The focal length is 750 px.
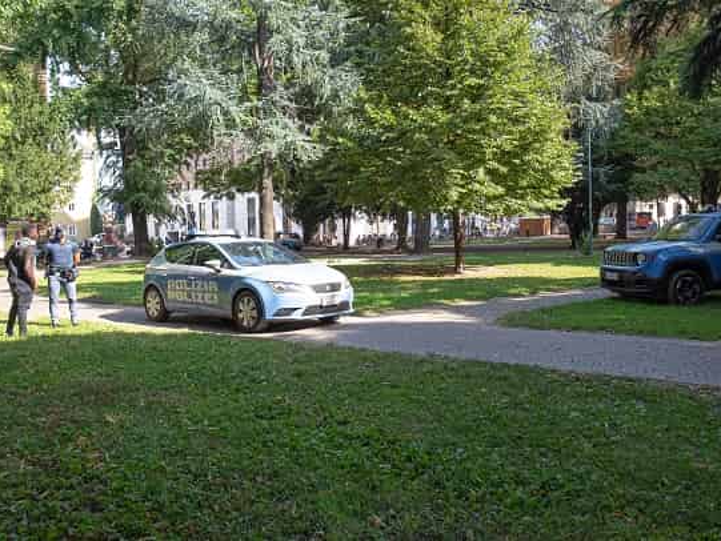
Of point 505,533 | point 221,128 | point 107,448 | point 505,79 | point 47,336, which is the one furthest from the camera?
point 221,128

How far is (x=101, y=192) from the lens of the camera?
43.0 m

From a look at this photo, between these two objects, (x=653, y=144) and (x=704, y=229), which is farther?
(x=653, y=144)

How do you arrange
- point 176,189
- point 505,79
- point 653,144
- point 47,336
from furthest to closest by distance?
point 176,189 → point 653,144 → point 505,79 → point 47,336

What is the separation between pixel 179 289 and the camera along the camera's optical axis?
14.2m

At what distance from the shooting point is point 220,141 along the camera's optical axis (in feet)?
89.2

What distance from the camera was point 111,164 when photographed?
43588mm

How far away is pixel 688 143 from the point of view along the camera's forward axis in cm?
3516

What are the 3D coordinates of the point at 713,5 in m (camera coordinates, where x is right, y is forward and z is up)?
(5.46, 11.65, 4.09)

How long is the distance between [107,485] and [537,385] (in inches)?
170

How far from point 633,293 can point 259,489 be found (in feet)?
40.5

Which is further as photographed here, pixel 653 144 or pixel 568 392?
pixel 653 144

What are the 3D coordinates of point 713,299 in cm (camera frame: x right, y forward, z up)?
(742, 1582, -60)

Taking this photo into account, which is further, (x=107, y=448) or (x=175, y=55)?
(x=175, y=55)

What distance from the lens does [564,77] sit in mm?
29923

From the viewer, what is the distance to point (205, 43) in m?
27.9

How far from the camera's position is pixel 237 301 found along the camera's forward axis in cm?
1322

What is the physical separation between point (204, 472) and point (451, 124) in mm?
17050

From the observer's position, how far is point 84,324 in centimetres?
1406

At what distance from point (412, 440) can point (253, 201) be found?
2806 inches

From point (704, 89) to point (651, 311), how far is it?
13.1 ft

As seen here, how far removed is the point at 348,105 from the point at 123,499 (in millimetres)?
23244

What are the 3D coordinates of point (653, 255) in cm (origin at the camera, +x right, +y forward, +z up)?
(582, 1496, 30)
